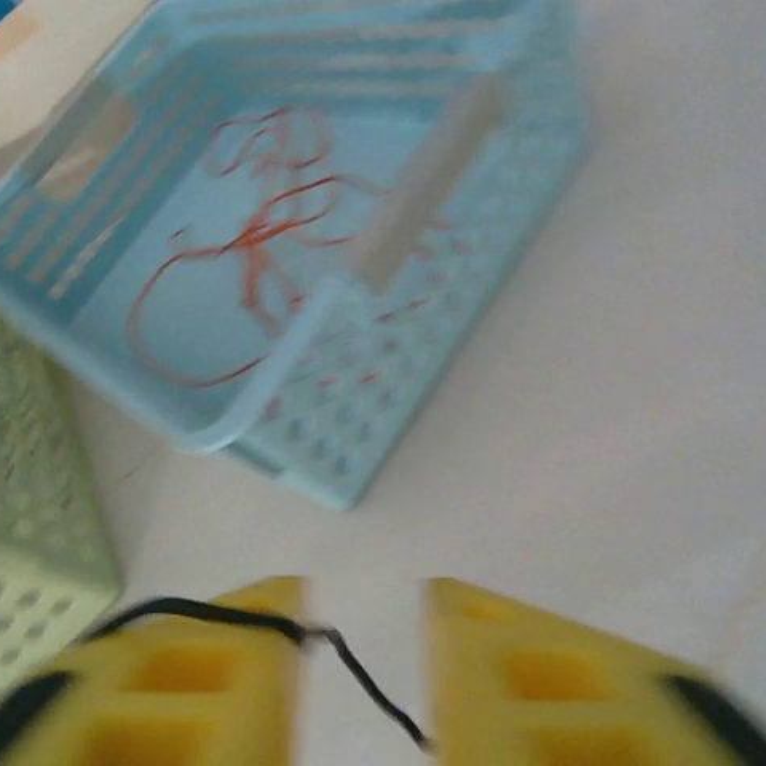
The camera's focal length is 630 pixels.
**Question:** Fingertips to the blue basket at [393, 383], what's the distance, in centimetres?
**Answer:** I estimate 13.2 cm.

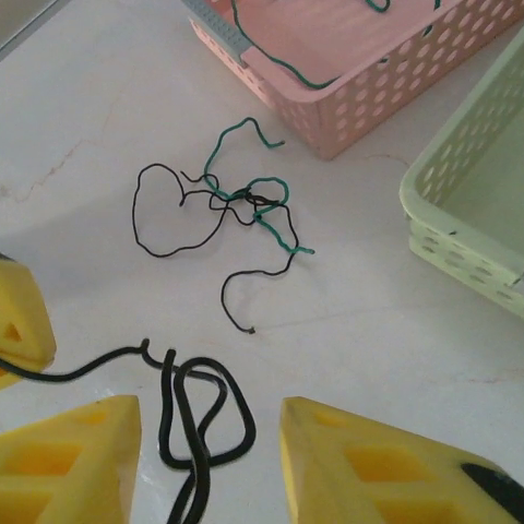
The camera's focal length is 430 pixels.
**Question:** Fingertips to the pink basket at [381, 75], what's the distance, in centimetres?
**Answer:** I estimate 23.9 cm.

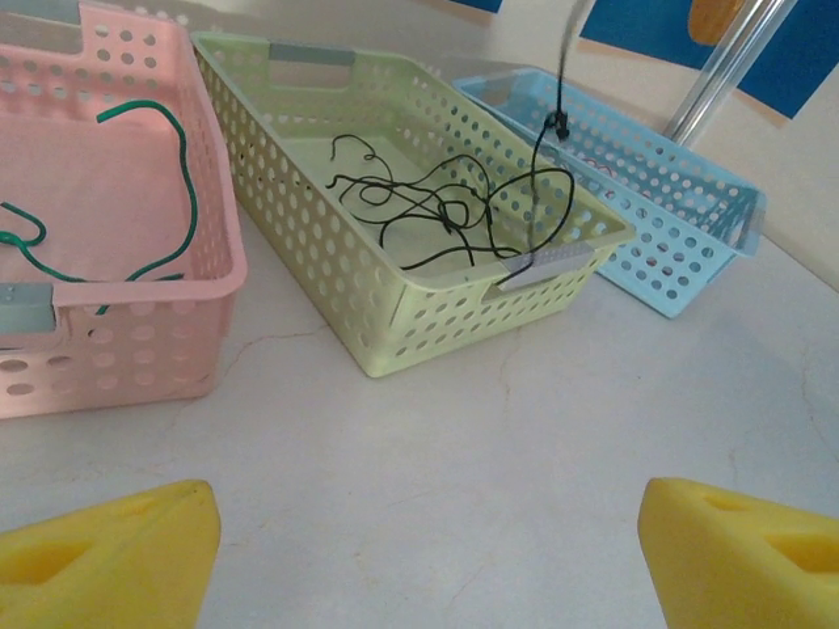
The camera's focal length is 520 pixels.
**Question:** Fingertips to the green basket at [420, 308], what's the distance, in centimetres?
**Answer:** I estimate 16.7 cm.

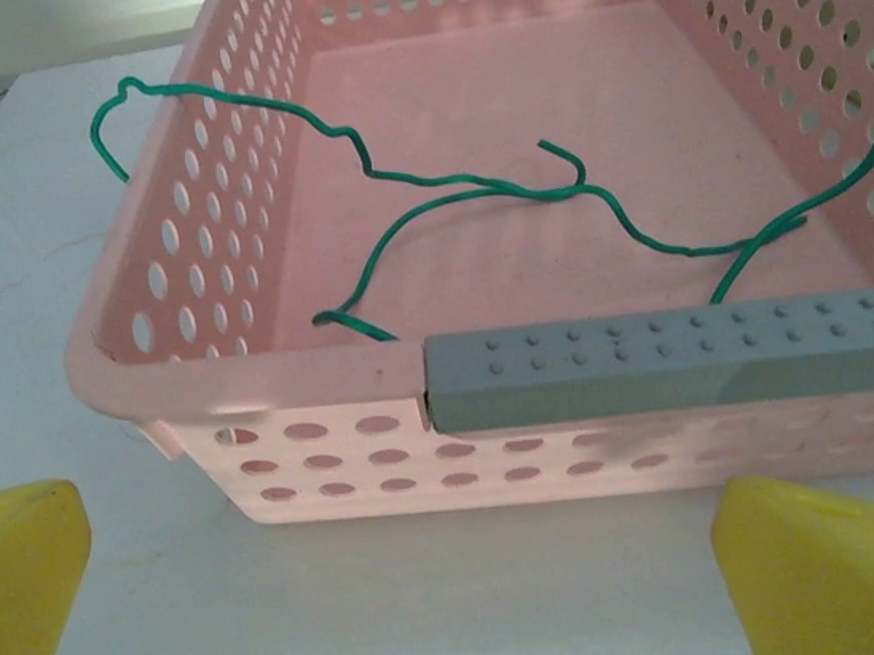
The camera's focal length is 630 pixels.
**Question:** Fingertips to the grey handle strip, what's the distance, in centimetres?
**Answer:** I estimate 4.5 cm.

